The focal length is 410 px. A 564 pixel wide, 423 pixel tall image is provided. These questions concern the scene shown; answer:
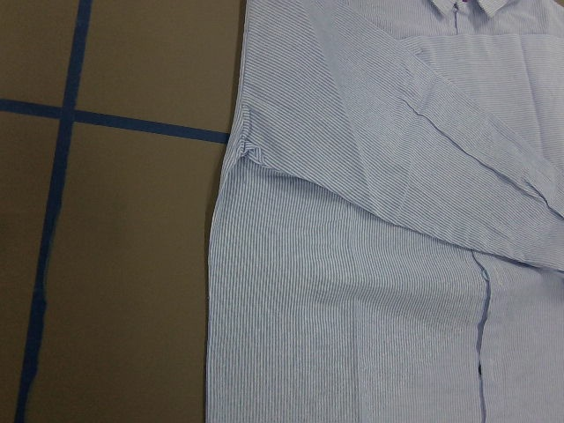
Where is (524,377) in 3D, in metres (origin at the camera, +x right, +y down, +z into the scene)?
(0.247, 0.167, 0.415)

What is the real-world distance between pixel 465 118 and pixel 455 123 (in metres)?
0.017

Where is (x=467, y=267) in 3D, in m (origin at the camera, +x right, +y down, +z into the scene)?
(0.186, 0.054, 0.411)

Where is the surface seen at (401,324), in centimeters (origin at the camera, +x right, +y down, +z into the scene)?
(11.0, 10.3, 38.0)

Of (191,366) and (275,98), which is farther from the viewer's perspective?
(275,98)

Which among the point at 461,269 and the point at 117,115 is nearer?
the point at 117,115

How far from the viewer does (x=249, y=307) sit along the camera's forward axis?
339 mm

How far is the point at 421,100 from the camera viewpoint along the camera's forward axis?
0.432 metres

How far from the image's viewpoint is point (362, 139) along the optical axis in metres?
0.399

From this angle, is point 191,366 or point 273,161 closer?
point 191,366

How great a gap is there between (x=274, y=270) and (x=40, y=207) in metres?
0.186

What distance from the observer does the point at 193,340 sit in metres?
0.321

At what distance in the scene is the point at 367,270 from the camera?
0.373m

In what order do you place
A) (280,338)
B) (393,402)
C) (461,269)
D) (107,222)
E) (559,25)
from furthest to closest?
(559,25) > (461,269) > (393,402) > (280,338) > (107,222)

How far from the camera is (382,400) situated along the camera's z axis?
36.1cm

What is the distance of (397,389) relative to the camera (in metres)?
0.367

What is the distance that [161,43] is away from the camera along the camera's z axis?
1.166 feet

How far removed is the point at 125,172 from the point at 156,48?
0.371ft

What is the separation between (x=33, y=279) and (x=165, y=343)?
105 millimetres

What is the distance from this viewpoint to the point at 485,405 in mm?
394

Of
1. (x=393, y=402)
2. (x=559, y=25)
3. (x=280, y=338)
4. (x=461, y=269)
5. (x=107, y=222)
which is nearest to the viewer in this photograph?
(x=107, y=222)

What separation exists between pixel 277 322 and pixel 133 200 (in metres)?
0.154

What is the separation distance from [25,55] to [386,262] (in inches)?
13.77
